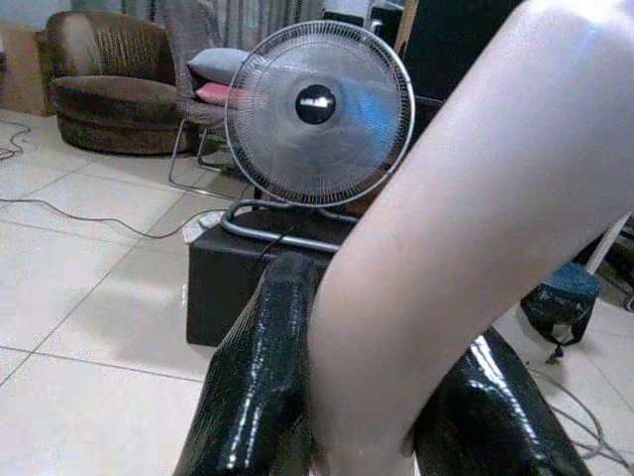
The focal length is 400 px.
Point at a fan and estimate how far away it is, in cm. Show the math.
Pixel: (318, 113)
Opposite edges: (296, 244), (336, 22)
Size in the image = sqrt((336 - 296)**2 + (244 - 22)**2) = 226 px
Physical size ~ 50.2 cm
Depth = focal length * physical size / size in the image = 400 * 50.2 / 226 = 88.8 cm
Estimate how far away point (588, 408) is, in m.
1.03
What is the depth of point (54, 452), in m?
0.72
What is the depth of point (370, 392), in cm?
6.0
